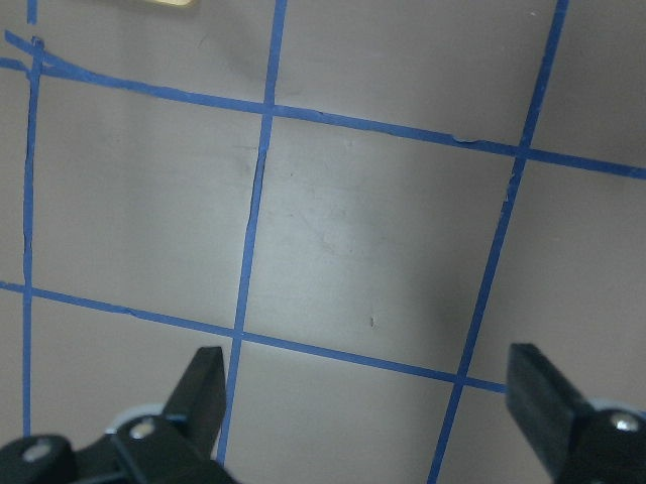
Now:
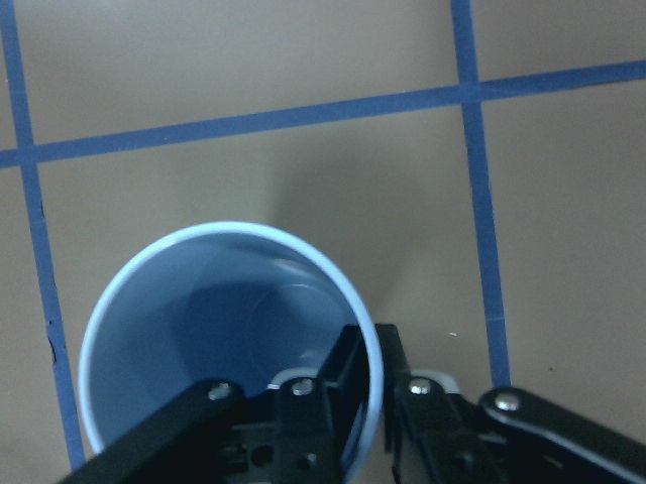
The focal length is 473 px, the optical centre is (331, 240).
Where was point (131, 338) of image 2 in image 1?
out of view
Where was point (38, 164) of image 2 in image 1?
out of view
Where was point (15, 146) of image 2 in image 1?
out of view
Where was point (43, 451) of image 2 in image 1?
[257, 25]
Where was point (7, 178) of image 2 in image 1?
out of view
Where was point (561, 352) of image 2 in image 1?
[591, 43]
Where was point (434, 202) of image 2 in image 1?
out of view
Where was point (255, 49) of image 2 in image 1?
out of view
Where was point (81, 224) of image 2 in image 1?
out of view
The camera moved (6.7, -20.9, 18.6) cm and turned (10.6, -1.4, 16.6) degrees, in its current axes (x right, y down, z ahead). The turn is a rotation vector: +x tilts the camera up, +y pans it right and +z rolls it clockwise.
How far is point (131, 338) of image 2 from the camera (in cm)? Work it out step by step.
In image 1: out of view, so can't triangulate
Estimated depth ≈ 16.7 cm
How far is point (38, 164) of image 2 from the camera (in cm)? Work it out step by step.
In image 1: out of view, so can't triangulate
Estimated depth ≈ 25.5 cm
